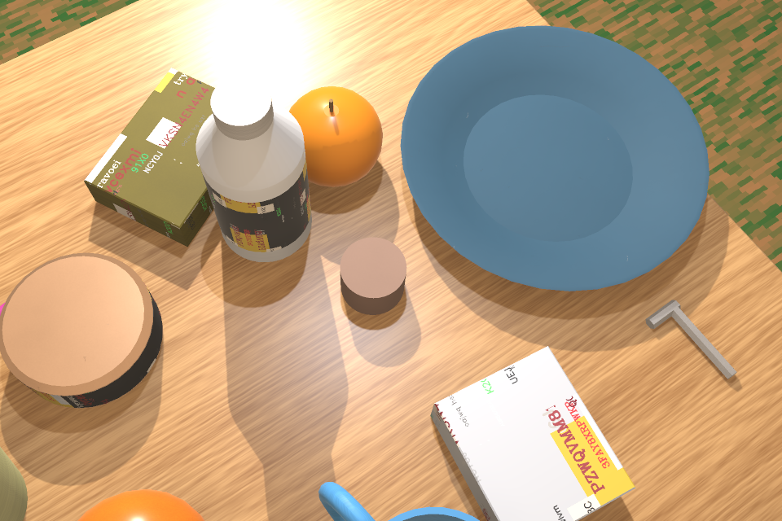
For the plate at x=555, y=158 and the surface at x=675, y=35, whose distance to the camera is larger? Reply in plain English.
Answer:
Of the two, the plate at x=555, y=158 and the surface at x=675, y=35, the farther is the surface at x=675, y=35.
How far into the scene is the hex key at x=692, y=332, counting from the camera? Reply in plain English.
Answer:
Judging by eye, the hex key at x=692, y=332 is 50.9 cm from the camera.
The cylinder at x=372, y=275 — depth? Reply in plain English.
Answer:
The cylinder at x=372, y=275 sits 49.3 cm from the camera.
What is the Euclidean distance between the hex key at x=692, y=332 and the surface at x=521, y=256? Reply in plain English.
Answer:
Between the hex key at x=692, y=332 and the surface at x=521, y=256, the distance is 11.2 cm.
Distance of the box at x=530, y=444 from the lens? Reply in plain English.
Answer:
The depth of the box at x=530, y=444 is 45.4 cm.
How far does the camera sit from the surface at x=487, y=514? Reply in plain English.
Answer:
In camera coordinates, the surface at x=487, y=514 has a depth of 45.7 cm.
